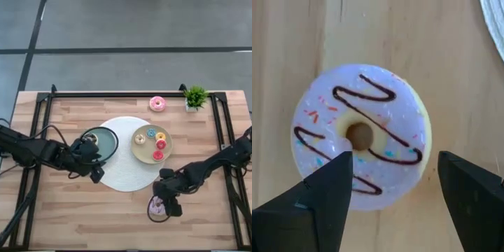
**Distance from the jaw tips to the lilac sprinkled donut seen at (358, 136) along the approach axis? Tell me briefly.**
Approximately 0.022m.

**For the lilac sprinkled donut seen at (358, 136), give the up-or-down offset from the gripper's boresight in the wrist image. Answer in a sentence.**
Nudge it 0.005m up.

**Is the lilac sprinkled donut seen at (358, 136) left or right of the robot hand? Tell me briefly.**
Left, I think.

